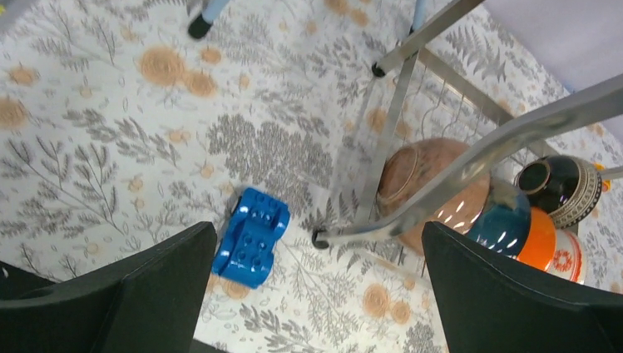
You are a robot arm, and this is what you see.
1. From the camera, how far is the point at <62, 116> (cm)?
33.7 cm
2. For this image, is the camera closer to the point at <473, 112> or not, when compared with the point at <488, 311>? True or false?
false
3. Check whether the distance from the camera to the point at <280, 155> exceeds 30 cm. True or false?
true
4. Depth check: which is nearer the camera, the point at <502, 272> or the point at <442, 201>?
the point at <502, 272>
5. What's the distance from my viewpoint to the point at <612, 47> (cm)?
63.9 cm
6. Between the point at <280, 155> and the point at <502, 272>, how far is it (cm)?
35.1 cm
